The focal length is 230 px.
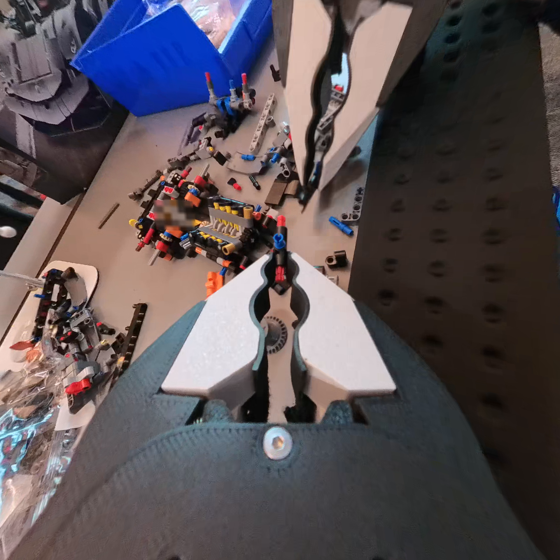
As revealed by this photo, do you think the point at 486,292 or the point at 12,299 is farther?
the point at 12,299

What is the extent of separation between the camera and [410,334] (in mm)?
128

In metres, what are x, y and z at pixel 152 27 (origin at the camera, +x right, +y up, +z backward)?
(-0.147, 0.290, -0.271)

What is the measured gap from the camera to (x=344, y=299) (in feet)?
0.313

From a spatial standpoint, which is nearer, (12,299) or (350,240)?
(350,240)

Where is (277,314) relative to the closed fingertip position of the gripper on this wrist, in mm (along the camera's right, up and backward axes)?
(-2, -43, -37)

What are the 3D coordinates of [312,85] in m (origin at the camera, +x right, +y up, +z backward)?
(0.020, 0.124, -0.149)

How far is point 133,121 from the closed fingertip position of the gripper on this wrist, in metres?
0.515

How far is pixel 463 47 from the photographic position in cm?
17.7

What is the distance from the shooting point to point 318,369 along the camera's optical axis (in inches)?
2.68

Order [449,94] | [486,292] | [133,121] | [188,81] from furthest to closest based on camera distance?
[133,121] > [188,81] > [449,94] > [486,292]

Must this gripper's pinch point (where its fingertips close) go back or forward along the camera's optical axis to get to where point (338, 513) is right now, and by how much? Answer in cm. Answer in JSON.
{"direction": "back", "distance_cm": 11.1}

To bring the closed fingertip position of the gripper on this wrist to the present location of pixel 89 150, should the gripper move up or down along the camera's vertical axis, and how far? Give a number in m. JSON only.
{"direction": "up", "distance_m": 0.224}

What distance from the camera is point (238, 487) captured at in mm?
43

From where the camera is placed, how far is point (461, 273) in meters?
0.128

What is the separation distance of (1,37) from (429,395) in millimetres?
631

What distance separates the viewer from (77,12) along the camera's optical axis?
398mm

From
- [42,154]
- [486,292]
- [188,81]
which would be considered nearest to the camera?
[486,292]

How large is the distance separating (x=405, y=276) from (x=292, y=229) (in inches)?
4.14

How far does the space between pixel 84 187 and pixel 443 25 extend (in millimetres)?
556

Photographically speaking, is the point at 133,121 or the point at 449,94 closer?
the point at 449,94

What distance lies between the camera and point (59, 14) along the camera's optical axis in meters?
0.379

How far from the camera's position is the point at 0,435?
20.1cm

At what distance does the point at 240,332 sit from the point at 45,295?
0.364 meters

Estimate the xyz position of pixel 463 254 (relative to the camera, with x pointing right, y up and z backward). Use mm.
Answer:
(102, 14, -131)

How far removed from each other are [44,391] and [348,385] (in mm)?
319

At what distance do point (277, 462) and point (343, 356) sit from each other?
3.5 cm
